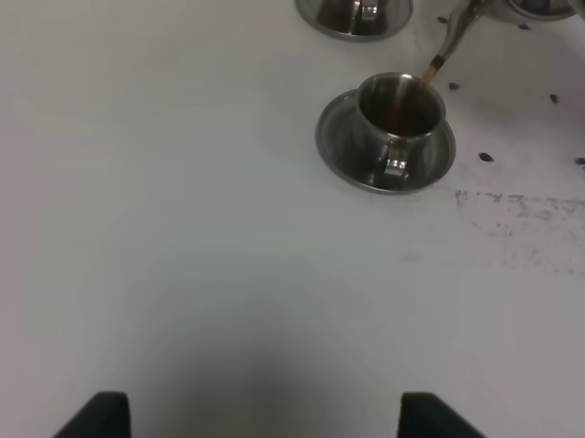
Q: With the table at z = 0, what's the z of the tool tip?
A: The tips are 22.8 cm up.
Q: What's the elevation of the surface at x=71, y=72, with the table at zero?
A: Its height is 0.0 cm.
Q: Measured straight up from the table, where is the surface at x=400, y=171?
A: Its height is 1.8 cm.
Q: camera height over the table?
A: The camera is at 34.6 cm.
